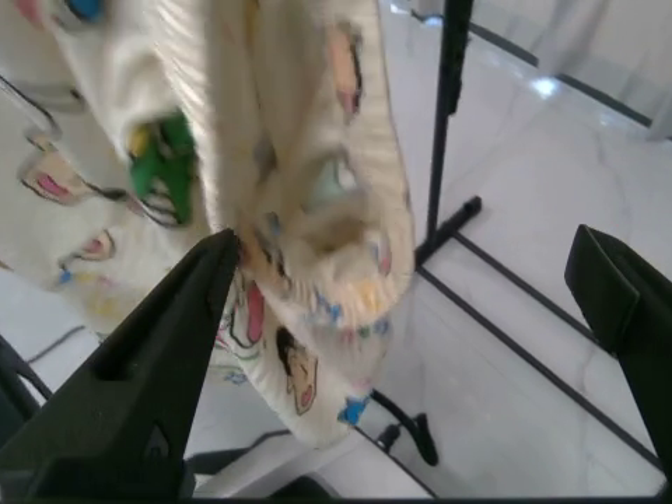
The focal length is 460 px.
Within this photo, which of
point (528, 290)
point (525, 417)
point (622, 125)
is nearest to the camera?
point (525, 417)

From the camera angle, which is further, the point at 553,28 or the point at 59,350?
the point at 553,28

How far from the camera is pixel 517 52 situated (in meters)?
1.513

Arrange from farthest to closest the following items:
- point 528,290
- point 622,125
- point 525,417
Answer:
1. point 622,125
2. point 528,290
3. point 525,417

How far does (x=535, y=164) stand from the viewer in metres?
1.281

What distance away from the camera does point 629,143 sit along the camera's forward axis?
1278mm

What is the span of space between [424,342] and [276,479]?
0.472 m

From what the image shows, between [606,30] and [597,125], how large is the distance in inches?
10.67

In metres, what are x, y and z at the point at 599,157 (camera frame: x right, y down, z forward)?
(0.776, -0.278, 1.267)

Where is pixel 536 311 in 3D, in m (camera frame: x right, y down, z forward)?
(0.483, 0.143, 1.050)

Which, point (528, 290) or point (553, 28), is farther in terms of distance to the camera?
point (553, 28)

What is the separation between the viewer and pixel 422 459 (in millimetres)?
912

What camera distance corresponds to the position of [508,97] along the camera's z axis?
56.56 inches

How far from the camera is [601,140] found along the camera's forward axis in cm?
129.7

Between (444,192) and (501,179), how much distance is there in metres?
0.171

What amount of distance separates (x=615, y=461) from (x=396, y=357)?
490 mm

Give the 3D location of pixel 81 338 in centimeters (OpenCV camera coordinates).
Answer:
(-61.6, 21.0, 114.2)

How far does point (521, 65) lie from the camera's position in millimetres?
1497

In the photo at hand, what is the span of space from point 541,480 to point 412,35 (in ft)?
4.867

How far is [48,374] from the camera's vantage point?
43.53 inches

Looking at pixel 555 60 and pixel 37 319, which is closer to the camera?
pixel 37 319

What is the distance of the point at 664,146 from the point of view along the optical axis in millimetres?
1258

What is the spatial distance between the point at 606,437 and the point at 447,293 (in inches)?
17.86
